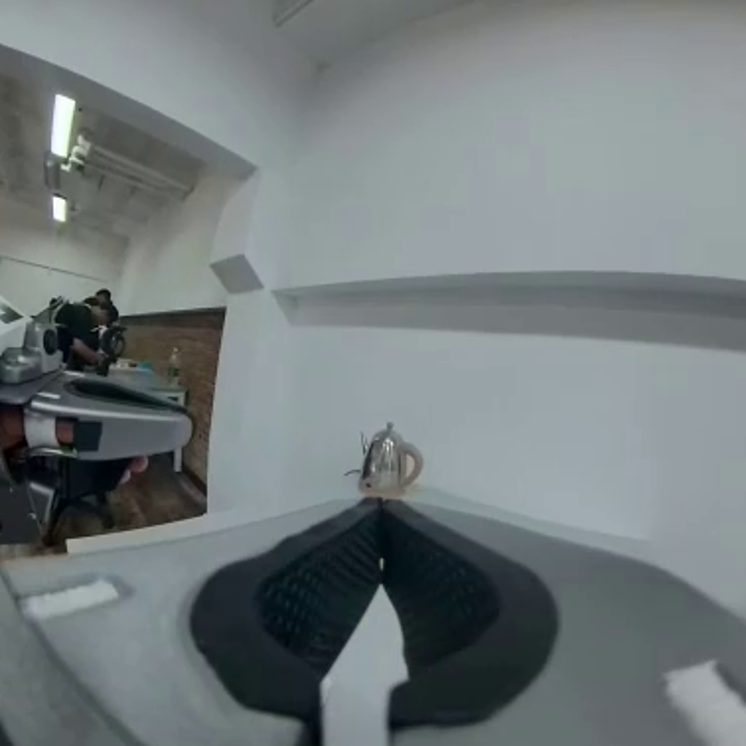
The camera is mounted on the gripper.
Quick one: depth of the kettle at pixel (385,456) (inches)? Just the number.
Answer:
34.5
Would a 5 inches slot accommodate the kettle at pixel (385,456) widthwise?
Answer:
No
